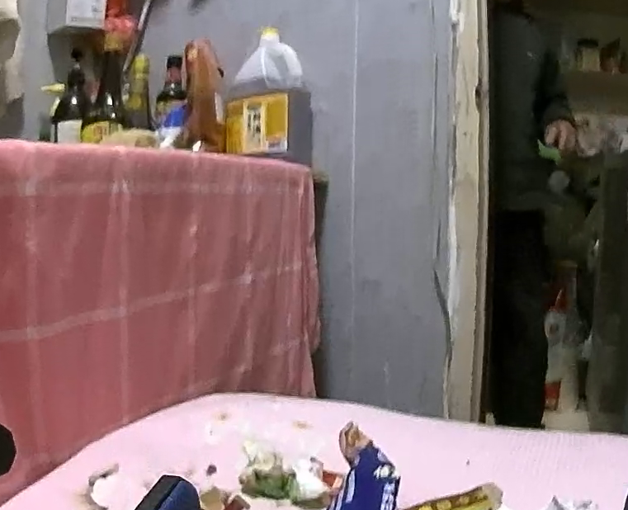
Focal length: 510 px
- Pixel (412, 421) further away than pixel (606, 499)?
- Yes
- i need the depth for pixel (514, 505)
[mm]
- It's roughly 261 mm from the lens.
- Along the viewing direction, how far away is pixel (396, 380)? [mm]
- Looks like 822 mm.
- Which is the more distant of pixel (180, 14) and pixel (92, 201)?
- Farther: pixel (180, 14)
